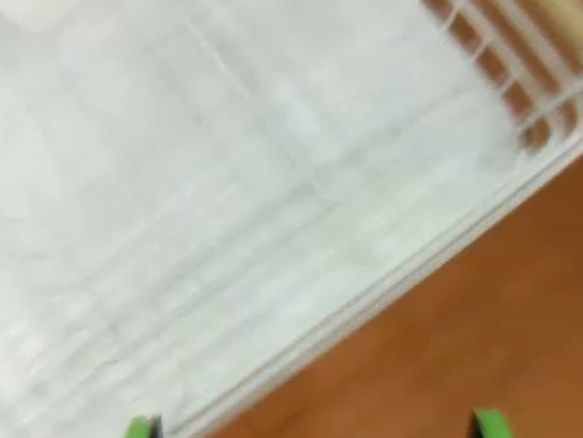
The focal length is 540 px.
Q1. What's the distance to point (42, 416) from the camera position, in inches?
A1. ~12.1 inches

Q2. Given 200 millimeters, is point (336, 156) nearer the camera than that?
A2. no

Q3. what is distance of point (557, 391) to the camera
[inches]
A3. ~12.5 inches

